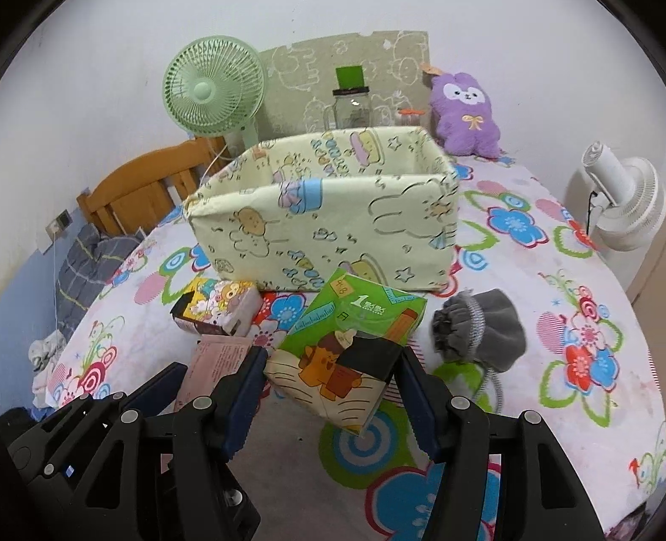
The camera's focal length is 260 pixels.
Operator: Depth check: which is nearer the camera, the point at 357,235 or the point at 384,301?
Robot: The point at 384,301 is in front.
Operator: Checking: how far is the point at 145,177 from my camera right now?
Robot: About 0.702 m.
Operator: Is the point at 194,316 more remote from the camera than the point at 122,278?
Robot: No
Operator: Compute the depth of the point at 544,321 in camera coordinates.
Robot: Maybe 0.154 m.
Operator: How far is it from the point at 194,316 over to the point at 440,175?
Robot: Estimated: 0.206 m.
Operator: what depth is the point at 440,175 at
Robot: 0.135 m.
